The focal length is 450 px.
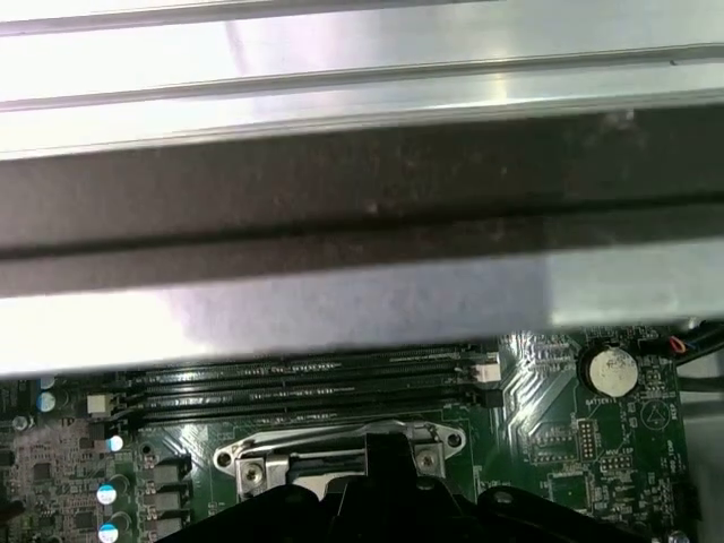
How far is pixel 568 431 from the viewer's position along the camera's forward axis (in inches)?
7.20

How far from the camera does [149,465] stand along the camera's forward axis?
0.594 feet

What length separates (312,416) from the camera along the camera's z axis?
18.2 centimetres

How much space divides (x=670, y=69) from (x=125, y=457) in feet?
0.991

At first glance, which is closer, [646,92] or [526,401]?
[526,401]

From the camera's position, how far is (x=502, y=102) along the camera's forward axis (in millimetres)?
211

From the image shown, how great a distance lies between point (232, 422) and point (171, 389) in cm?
2.8

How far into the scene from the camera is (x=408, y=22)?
0.706 ft

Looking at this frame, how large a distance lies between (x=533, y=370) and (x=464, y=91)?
0.132m

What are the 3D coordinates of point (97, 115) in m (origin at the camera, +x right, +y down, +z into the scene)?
(-0.126, -0.077, 0.211)

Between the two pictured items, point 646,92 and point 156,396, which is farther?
point 646,92

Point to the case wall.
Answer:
(363, 216)

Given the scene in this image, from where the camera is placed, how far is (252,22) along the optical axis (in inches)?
8.45

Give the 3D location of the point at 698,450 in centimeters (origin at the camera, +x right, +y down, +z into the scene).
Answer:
(14.9, 7.7, 19.6)

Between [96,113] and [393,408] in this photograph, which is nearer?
[393,408]

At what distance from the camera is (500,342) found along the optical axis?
18.4cm

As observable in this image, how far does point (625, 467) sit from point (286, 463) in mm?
138

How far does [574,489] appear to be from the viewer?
0.595ft
